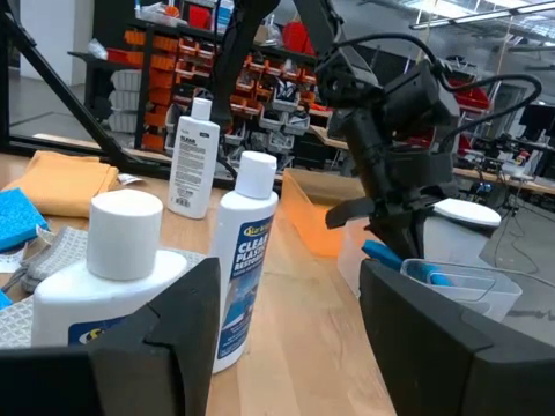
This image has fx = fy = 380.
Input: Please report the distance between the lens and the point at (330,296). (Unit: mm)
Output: 459 mm.
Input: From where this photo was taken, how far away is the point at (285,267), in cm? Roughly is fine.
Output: 50 cm.
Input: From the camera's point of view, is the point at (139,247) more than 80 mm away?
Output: Yes.
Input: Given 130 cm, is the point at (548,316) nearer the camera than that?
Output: No.
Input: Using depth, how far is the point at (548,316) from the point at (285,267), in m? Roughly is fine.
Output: 2.81 m.
